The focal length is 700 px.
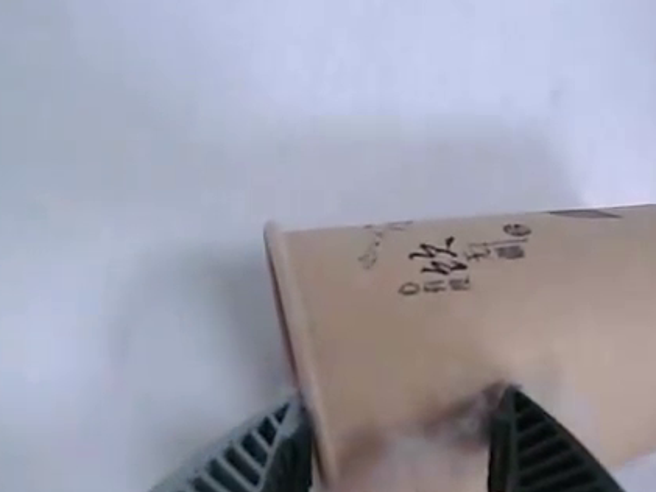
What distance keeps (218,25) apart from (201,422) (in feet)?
0.32

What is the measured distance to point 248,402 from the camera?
177mm

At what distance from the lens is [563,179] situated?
0.580ft

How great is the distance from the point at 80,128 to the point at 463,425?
4.63 inches

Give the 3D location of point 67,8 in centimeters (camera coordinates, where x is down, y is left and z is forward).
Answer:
(-5.7, 6.2, 17.6)

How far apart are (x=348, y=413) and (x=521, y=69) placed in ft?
0.34

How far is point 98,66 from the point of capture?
6.93 inches

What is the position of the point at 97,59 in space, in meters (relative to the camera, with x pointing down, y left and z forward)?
(-0.045, 0.056, 0.176)

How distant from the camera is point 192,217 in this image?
0.18 m

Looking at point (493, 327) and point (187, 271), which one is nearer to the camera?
point (493, 327)

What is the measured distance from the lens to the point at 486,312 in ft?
0.42

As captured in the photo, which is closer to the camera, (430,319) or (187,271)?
(430,319)

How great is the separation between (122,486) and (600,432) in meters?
0.12

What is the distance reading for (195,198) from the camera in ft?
0.58

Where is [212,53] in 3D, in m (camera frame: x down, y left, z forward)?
(-0.047, 0.028, 0.176)

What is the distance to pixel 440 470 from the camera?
0.12 metres

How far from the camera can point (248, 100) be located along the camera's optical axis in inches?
6.94

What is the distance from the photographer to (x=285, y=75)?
176 mm

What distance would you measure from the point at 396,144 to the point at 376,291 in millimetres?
61

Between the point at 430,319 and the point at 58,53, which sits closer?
the point at 430,319

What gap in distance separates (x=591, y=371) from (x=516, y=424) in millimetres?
30
